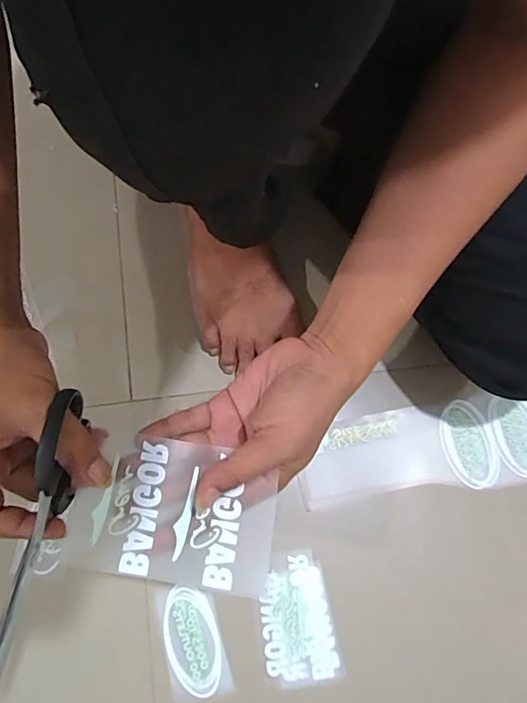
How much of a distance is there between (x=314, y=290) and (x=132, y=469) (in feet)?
1.01

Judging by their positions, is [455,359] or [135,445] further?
[455,359]

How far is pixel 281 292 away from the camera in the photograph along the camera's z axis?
1.635ft

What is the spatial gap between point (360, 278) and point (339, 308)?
0.083 ft

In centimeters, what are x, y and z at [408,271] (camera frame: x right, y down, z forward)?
(9.5, -5.3, 33.9)

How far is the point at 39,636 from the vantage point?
43.2cm

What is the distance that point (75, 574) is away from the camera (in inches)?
17.58

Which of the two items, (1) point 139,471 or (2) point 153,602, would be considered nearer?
(1) point 139,471

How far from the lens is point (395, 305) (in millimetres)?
342

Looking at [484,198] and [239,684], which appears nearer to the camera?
[484,198]

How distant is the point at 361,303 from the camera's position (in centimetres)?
34.9

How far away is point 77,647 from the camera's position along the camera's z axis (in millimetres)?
434

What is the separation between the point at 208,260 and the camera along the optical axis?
497 mm

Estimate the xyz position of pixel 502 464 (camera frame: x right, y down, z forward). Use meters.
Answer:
(0.234, 0.112, 0.512)

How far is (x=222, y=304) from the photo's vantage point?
0.50 meters

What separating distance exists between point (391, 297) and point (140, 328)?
0.937ft

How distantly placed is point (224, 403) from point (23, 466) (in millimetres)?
147

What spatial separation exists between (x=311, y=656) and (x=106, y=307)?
0.40 m

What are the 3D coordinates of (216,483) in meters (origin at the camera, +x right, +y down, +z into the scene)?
(-0.031, 0.085, 0.317)

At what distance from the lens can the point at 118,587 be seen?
447 mm

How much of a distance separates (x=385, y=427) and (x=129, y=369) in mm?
269
